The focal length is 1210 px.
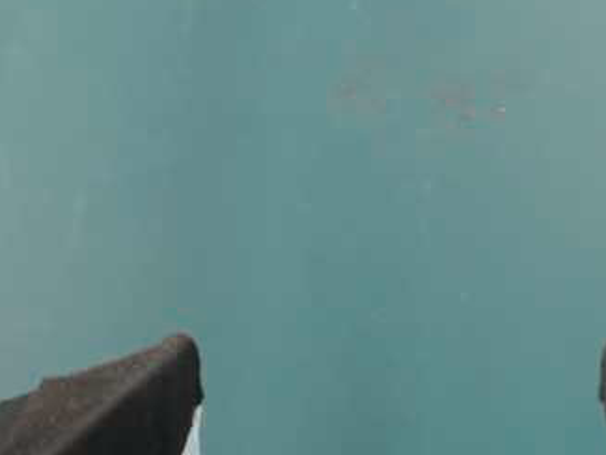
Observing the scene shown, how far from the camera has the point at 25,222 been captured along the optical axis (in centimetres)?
33.4

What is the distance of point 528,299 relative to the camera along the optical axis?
313 mm

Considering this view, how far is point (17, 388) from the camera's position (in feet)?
0.983

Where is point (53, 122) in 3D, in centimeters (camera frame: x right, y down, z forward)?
(-7.2, -3.0, 35.9)

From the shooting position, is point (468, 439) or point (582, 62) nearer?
point (468, 439)

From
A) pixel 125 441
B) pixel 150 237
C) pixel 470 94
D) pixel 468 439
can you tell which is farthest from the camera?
pixel 470 94

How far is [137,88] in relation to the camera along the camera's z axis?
367mm

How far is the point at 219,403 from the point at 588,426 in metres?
0.090

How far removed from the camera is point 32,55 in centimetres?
37.7

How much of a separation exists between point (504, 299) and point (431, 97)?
0.076 m

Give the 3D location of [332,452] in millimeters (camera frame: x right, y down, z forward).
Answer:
(7, 53, 285)

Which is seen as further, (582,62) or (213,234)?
(582,62)

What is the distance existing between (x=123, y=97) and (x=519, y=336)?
139mm

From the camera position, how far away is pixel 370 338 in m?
0.306

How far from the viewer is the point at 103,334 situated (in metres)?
0.309

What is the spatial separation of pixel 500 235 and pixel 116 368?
0.205 meters

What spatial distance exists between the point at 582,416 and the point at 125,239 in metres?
0.129

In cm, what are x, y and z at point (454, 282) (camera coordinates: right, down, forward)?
(4.0, 1.4, 31.7)

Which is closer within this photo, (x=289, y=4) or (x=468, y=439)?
(x=468, y=439)

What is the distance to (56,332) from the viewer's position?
31.0 centimetres

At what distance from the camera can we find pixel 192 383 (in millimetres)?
151

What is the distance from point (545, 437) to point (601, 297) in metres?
0.046

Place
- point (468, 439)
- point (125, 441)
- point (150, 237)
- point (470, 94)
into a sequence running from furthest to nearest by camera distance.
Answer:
point (470, 94) > point (150, 237) > point (468, 439) > point (125, 441)
